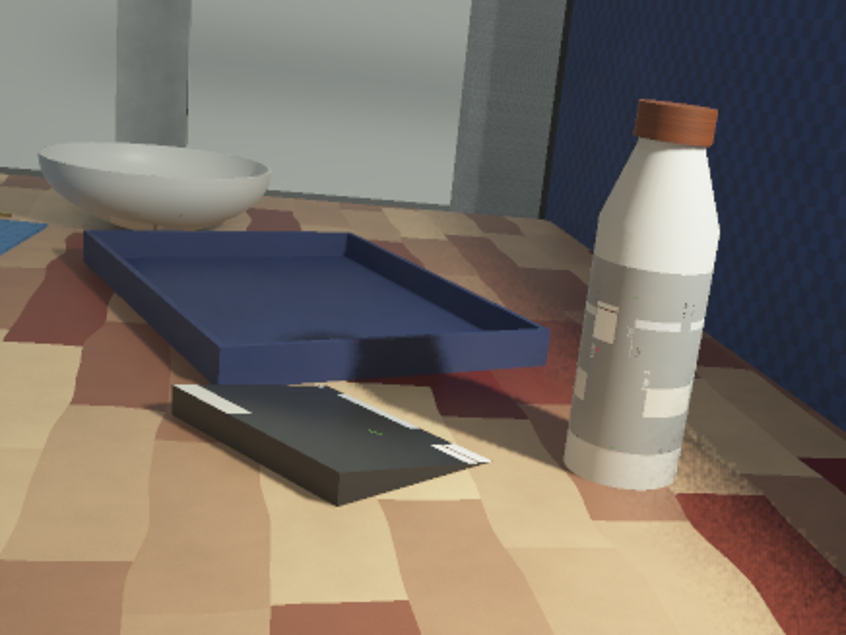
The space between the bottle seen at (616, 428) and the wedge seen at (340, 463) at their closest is 3.0 cm.
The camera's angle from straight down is 75 deg.
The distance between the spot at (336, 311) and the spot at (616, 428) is 24.9 cm.
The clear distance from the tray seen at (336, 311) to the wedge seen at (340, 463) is 0.4 cm.
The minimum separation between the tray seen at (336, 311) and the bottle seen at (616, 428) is 10.4 cm.
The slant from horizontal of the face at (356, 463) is 10 deg.
